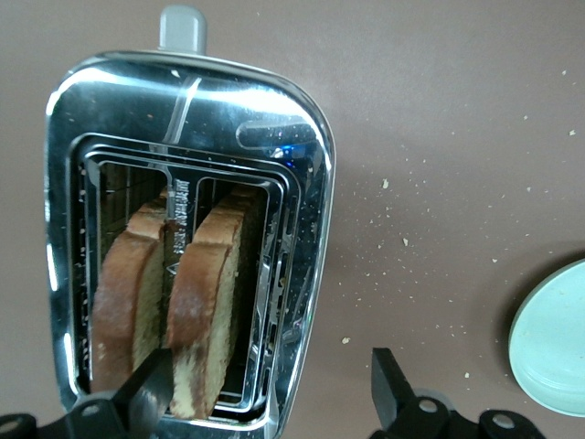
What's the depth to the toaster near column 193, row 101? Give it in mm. 166 millimeters
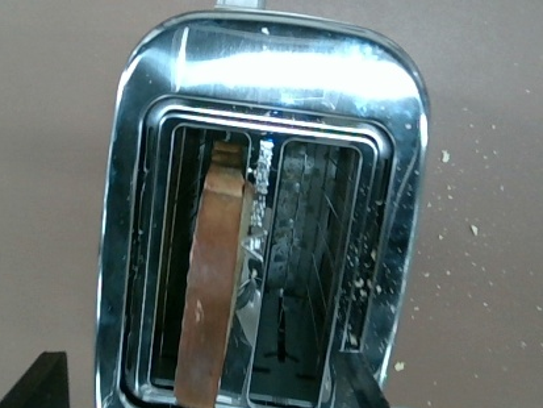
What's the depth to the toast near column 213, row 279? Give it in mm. 203 millimeters
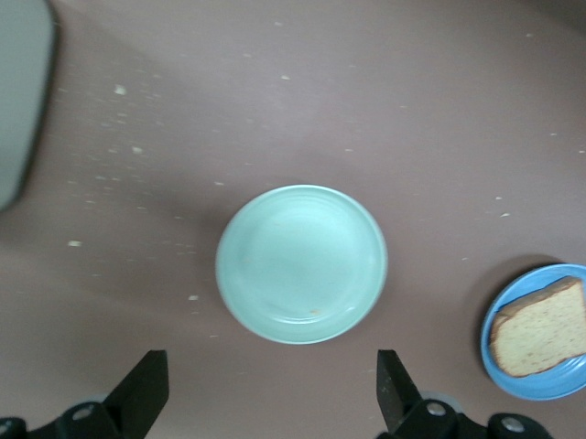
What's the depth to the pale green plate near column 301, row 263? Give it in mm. 440 millimeters
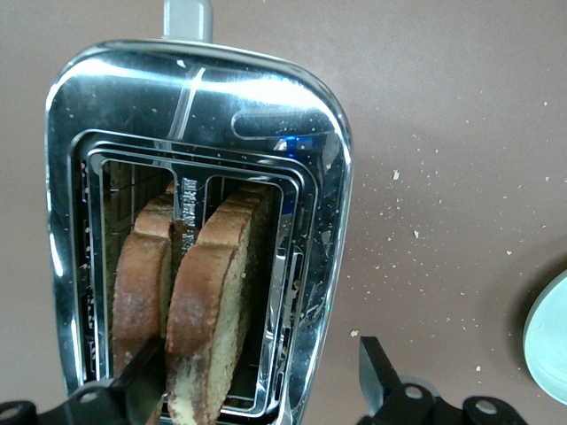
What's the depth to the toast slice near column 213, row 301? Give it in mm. 134 millimeters
